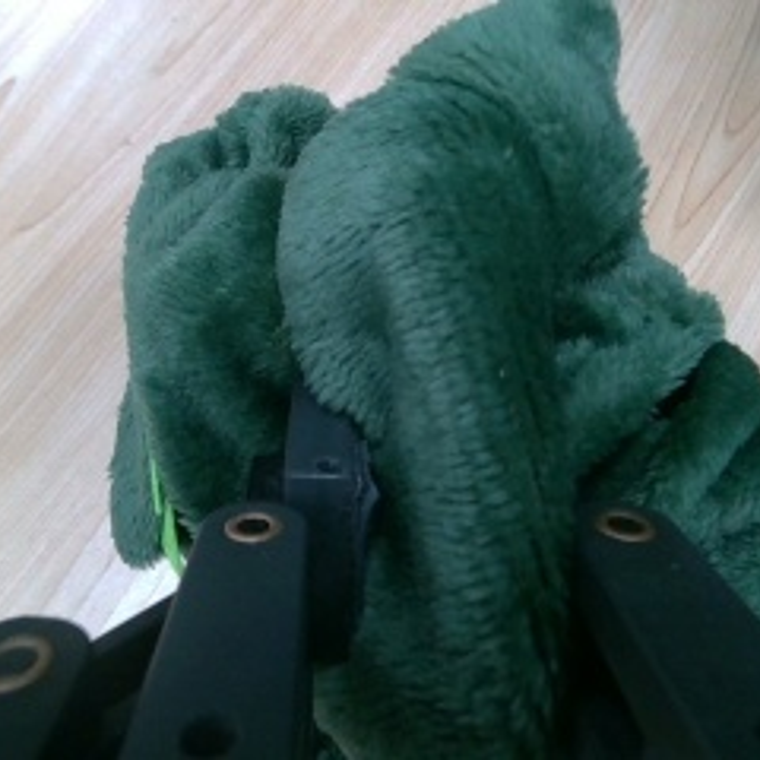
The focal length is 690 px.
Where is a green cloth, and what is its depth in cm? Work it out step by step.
Location: (387, 248)
Opposite edges: (354, 106), (563, 667)
Size in pixels = sqrt((563 - 354)^2 + (667 - 106)^2) = 599 px
Actual size ≈ 7.0 cm
Depth = focal length * actual size / size in pixels = 690 * 7.0 / 599 = 8.1 cm
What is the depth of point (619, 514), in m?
0.076
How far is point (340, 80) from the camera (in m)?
0.290
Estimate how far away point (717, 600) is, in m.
0.061
